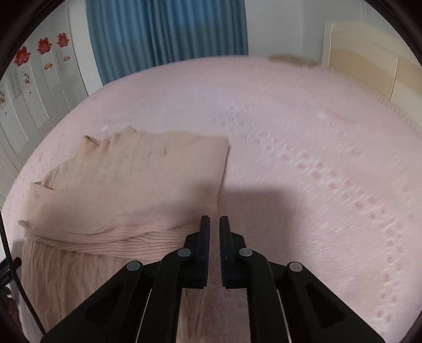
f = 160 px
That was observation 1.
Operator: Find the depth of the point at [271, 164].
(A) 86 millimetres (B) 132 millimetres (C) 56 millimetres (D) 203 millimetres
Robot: D
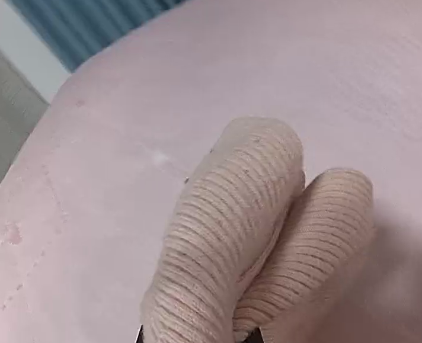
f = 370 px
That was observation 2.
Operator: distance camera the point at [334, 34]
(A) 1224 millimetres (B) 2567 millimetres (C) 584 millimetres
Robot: C
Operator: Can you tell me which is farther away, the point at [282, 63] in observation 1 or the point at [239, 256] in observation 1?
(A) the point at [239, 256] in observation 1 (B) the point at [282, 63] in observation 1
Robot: B
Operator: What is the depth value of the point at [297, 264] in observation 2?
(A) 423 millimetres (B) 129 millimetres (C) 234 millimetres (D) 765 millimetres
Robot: B
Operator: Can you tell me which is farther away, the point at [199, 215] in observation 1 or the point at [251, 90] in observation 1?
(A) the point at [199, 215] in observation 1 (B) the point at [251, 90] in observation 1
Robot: B
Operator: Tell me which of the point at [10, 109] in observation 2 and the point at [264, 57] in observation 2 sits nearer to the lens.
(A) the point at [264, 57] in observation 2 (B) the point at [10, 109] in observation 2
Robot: A
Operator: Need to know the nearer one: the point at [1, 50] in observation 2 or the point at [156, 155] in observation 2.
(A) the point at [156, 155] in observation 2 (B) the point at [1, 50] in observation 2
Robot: A
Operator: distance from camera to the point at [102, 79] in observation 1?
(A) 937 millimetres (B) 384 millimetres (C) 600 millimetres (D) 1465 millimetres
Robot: D
